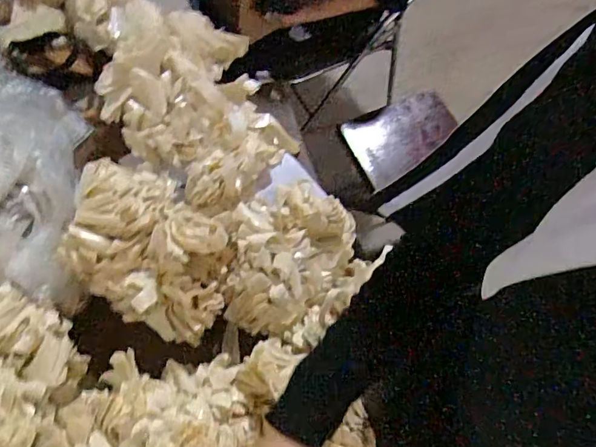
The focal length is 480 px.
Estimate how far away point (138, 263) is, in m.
0.67
